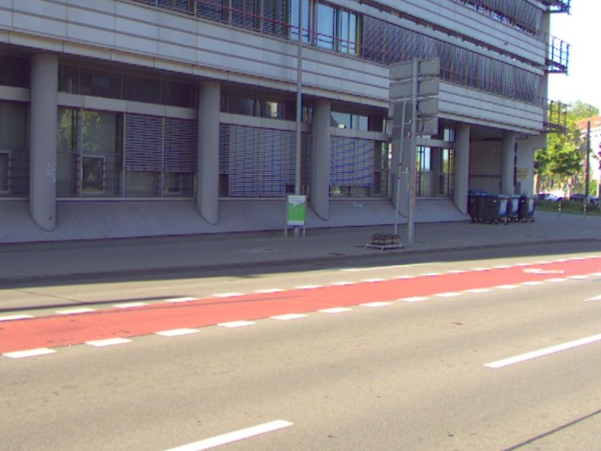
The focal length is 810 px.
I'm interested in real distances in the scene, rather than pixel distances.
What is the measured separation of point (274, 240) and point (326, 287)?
8.53m

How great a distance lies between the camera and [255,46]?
75.9ft

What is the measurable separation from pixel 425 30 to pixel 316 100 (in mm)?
7055

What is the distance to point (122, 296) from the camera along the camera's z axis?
38.6 feet

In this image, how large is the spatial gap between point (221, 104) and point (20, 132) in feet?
21.1

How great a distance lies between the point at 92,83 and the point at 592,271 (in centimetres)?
1182

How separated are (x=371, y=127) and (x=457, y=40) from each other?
642 centimetres

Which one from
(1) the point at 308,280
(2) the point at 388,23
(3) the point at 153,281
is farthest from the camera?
(2) the point at 388,23

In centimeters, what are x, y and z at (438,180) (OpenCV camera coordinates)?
(578, -190, 3702)

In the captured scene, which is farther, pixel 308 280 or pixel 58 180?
pixel 58 180

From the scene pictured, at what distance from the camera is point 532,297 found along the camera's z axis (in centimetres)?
1306

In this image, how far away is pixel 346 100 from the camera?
2927 centimetres

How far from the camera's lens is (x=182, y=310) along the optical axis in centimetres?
1050

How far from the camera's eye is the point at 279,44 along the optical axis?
24.1m

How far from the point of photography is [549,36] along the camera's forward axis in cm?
4440

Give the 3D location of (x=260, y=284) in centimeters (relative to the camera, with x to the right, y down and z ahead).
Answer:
(-71, 96, 1400)

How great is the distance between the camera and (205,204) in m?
22.6

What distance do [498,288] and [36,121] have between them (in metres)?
10.2

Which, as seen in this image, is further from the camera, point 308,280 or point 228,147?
point 228,147

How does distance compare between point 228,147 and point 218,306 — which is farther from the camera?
point 228,147

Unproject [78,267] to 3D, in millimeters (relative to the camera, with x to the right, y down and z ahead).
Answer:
(-4053, 767, 14424)

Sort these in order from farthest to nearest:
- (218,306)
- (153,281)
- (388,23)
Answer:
(388,23), (153,281), (218,306)

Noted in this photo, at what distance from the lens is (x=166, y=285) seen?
1312 cm
